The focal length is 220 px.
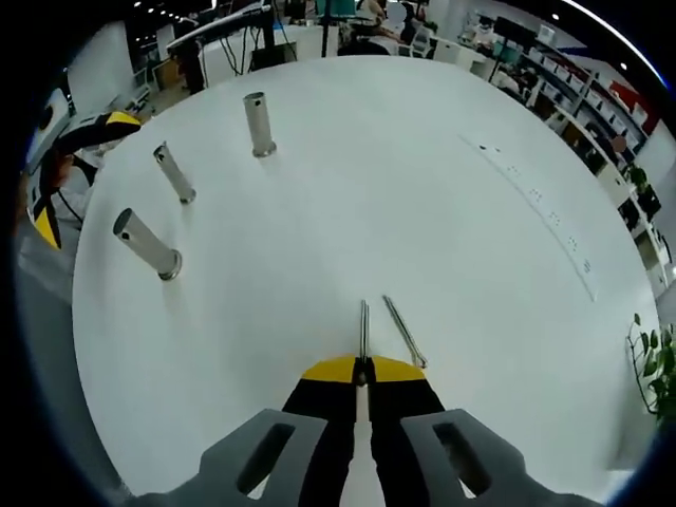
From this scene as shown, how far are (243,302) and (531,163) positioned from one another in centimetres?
43.8

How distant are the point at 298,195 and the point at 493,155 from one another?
0.869ft

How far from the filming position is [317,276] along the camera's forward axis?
0.145m

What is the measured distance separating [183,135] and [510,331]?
44.6 cm

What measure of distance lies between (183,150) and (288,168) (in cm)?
17.0

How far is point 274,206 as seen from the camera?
0.167 meters

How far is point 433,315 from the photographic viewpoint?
5.45 inches

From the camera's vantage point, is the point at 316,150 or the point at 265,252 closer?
the point at 265,252

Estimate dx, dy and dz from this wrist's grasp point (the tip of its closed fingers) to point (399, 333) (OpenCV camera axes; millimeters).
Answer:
(26, -15, 6)

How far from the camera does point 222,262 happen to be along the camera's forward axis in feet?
0.468

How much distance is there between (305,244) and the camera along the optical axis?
0.506ft

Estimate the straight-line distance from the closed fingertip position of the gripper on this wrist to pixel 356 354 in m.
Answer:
0.005

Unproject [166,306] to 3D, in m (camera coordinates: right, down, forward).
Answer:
(-0.139, 0.036, 0.122)

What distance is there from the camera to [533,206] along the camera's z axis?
205mm

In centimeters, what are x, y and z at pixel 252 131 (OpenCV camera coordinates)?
(-9.3, -12.0, 17.2)

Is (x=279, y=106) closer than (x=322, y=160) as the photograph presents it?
No

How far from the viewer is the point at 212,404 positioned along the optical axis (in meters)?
0.098

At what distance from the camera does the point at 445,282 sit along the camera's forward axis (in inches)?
5.89

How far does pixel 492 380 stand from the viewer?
0.387 ft

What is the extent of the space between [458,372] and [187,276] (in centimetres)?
20.4

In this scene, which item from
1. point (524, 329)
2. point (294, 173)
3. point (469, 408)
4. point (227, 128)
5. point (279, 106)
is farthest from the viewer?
point (279, 106)

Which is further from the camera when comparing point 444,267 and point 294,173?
point 294,173

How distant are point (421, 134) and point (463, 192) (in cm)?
10.0

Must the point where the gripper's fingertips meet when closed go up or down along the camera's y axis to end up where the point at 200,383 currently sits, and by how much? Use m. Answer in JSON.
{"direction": "down", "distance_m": 0.020}

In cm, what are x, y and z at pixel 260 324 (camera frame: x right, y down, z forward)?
(-5.7, 4.1, 12.7)

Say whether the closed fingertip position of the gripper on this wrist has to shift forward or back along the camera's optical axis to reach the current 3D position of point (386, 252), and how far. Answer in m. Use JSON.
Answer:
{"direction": "forward", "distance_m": 0.031}

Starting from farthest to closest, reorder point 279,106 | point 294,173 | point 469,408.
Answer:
1. point 279,106
2. point 294,173
3. point 469,408
